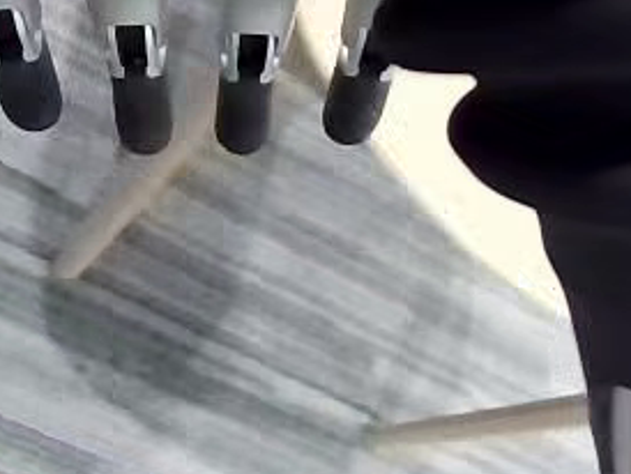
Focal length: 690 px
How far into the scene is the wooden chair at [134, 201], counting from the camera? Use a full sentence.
In camera coordinates, the wooden chair at [134, 201] has a depth of 22.9 inches.
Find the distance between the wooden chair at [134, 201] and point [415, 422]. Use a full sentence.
The wooden chair at [134, 201] and point [415, 422] are 13.0 inches apart.
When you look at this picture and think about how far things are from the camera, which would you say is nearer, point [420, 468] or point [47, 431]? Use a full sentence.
Between point [420, 468] and point [47, 431], the one closer to the camera is point [47, 431].
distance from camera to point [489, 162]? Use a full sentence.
The estimated depth of point [489, 162] from the camera is 2.8 inches.
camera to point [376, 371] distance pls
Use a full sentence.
The picture puts point [376, 371] at a depth of 27.0 inches.
